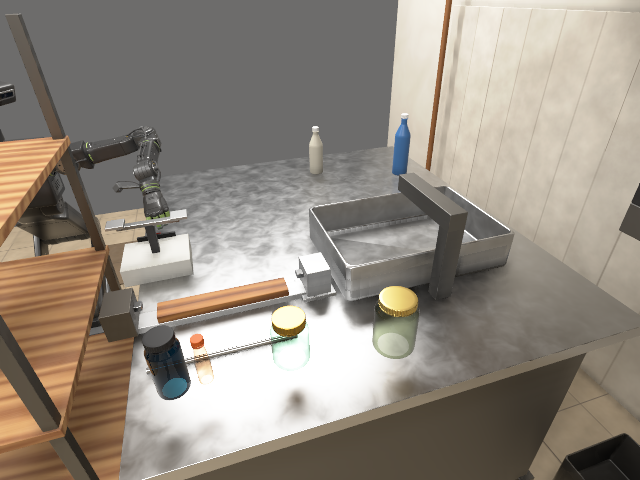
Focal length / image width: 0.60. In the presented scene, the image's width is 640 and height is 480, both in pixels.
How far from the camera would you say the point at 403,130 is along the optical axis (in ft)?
5.783

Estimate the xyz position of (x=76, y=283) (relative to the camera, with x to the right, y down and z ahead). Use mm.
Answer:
(-762, 136, 1235)

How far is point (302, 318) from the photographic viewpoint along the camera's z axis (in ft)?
2.877

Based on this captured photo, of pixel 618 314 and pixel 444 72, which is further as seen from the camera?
pixel 444 72

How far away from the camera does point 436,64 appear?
108.09 inches

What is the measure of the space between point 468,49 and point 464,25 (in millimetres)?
144

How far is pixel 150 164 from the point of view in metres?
1.355

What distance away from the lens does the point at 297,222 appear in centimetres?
150.9

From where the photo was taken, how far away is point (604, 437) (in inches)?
66.50

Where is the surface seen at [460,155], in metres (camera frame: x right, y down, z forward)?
(0.933, -0.561, 2.619)

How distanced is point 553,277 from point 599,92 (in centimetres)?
98.3

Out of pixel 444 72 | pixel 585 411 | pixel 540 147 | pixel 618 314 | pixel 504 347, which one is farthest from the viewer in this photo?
pixel 444 72

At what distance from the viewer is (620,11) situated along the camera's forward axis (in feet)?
5.096

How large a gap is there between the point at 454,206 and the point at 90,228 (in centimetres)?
117.4

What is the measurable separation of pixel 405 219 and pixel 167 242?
2.788 feet

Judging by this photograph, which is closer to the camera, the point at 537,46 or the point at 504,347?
the point at 504,347

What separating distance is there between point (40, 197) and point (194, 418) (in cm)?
124.3

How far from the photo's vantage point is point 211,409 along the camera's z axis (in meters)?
0.836

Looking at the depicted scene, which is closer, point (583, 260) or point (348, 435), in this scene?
point (348, 435)

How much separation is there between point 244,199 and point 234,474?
41.65 inches

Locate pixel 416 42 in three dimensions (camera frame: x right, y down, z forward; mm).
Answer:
(717, -1467, 2931)

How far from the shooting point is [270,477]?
97.1 centimetres

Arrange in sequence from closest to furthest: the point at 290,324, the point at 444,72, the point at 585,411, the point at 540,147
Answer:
the point at 290,324 → the point at 585,411 → the point at 540,147 → the point at 444,72
